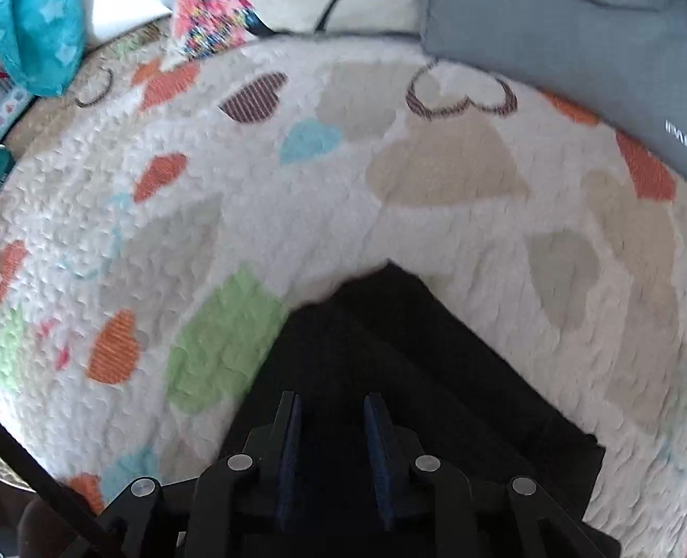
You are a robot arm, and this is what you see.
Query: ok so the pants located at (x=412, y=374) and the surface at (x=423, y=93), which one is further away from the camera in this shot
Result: The surface at (x=423, y=93)
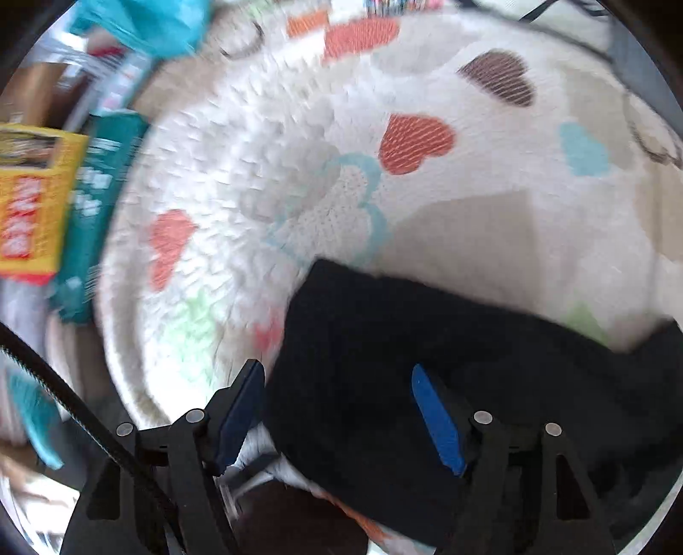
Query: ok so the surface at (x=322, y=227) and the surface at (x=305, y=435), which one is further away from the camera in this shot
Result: The surface at (x=322, y=227)
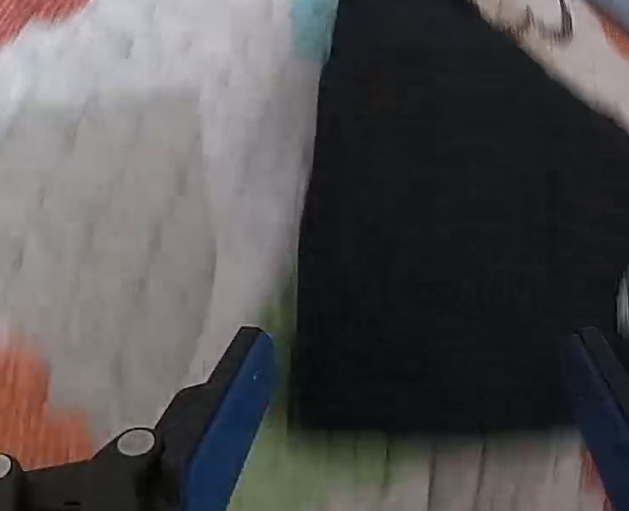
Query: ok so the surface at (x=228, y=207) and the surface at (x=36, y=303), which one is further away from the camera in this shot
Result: The surface at (x=228, y=207)
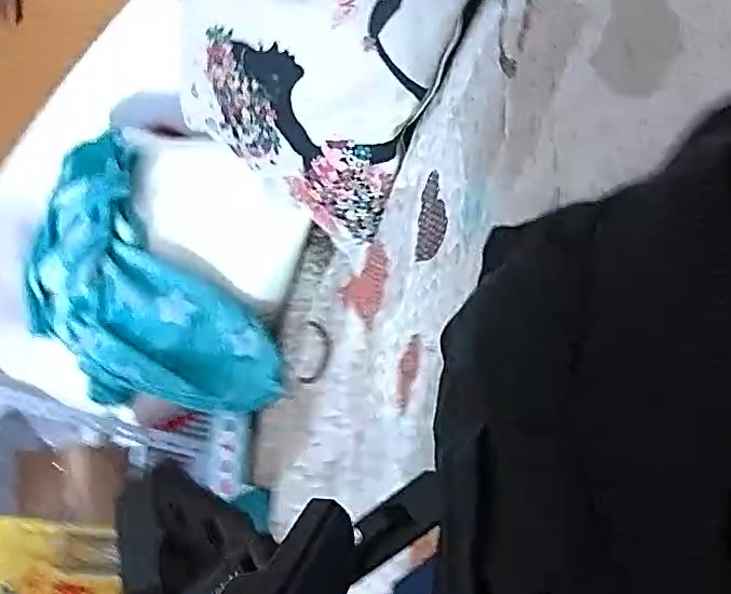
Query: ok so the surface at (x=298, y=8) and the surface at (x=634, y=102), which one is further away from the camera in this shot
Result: The surface at (x=298, y=8)
